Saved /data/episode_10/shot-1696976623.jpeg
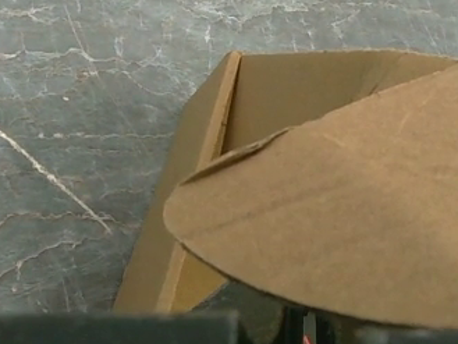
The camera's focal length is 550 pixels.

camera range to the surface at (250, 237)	8.4 centimeters
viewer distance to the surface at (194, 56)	31.3 centimeters
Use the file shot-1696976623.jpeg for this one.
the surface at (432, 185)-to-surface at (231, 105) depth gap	16.3 centimeters
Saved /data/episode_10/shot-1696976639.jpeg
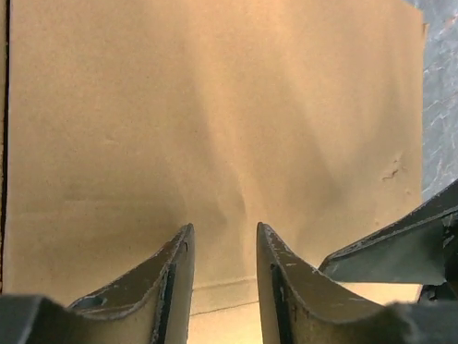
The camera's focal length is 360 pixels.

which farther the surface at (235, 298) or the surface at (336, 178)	The surface at (336, 178)
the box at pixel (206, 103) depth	16.5 centimeters
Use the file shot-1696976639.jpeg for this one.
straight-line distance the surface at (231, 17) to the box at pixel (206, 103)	4.3 centimeters
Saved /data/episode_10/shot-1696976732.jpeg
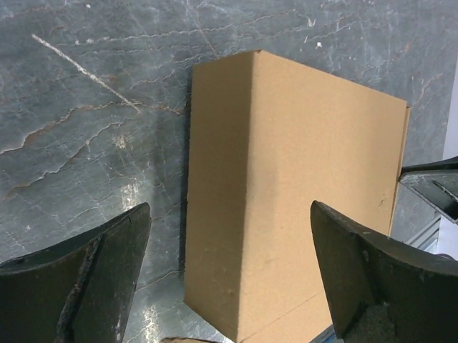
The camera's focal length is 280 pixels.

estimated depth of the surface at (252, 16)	23.6 centimeters
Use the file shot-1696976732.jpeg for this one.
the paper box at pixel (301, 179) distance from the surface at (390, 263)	12.6 centimeters
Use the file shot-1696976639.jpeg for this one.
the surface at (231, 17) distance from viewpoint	17.2 centimeters
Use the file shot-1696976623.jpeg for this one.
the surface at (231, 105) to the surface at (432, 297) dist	18.5 centimeters
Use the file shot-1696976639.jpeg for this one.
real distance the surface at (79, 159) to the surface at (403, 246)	13.9 centimeters
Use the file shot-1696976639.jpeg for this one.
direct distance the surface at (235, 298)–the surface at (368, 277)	6.3 centimeters
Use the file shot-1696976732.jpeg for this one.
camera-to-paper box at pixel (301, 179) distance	20.0 centimeters
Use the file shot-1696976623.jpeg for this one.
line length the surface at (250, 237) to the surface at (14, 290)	18.1 centimeters
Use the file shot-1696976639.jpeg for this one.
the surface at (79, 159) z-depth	13.5 centimeters
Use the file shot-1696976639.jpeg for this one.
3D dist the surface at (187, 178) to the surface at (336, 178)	10.5 centimeters
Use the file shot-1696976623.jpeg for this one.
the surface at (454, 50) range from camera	43.9 centimeters
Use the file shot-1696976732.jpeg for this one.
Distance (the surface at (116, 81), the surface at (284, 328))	21.3 centimeters
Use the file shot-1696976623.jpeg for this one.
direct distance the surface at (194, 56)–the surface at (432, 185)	24.9 centimeters
